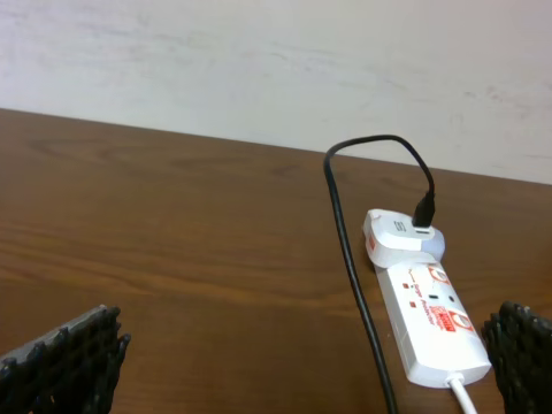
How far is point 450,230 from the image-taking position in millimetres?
463

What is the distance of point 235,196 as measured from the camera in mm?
463

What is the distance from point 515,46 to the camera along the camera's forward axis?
1.720 ft

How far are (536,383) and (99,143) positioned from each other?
581 mm

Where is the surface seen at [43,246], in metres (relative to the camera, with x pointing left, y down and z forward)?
(0.214, 0.036, 0.354)

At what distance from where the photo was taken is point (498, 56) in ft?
1.75

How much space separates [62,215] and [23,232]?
0.126ft

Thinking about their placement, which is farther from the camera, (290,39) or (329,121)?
(329,121)

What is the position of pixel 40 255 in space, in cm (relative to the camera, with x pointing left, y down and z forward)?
(20.9, 4.4, 34.3)

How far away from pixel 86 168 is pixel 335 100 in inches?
14.39

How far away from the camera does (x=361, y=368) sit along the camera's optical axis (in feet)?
0.90

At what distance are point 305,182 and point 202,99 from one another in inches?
8.68

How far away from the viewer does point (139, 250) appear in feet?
1.19

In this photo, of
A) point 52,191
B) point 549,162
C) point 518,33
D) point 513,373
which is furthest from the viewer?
point 549,162

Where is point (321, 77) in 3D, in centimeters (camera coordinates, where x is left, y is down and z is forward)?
(-7.0, -19.7, 56.4)

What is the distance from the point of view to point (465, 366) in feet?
0.85

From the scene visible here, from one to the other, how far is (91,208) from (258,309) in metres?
0.23

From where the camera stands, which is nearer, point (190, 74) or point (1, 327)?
point (1, 327)

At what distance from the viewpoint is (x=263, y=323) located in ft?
0.99

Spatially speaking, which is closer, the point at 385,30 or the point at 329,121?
the point at 385,30

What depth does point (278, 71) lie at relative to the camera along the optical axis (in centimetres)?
56.4

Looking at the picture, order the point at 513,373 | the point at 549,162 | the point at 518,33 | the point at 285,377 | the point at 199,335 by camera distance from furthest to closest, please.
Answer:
1. the point at 549,162
2. the point at 518,33
3. the point at 199,335
4. the point at 285,377
5. the point at 513,373

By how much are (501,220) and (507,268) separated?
118 mm
